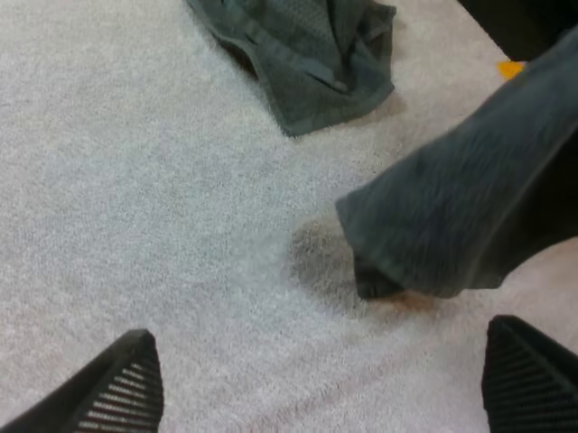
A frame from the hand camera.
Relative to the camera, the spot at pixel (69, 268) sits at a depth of 37.6 centimeters.
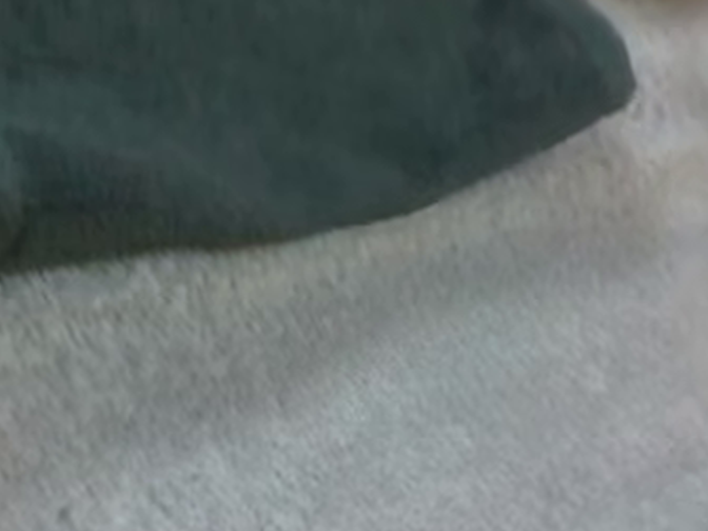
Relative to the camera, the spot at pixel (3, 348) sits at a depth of 30.6 centimeters.
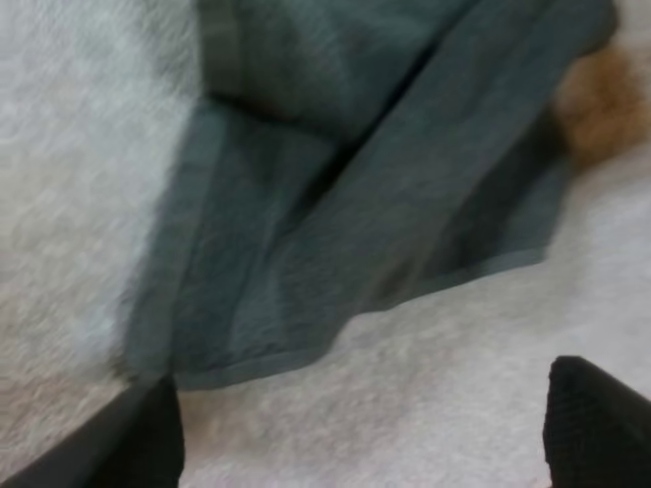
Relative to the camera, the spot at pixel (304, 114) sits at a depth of 31.0 centimeters.
